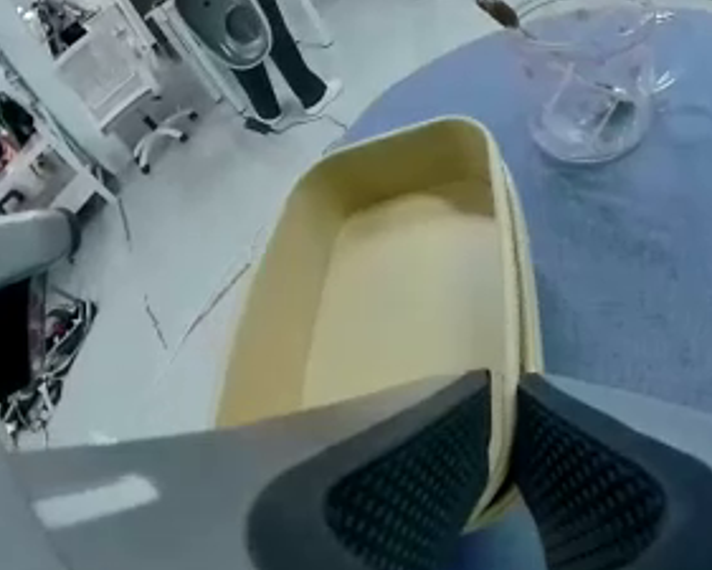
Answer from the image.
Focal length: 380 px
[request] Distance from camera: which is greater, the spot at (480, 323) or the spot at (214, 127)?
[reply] My answer is the spot at (214, 127).
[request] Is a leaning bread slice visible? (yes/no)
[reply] no
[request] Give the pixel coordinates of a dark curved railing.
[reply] I don't see a dark curved railing.
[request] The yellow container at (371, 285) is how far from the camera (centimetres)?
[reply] I'd say 18.2 centimeters.
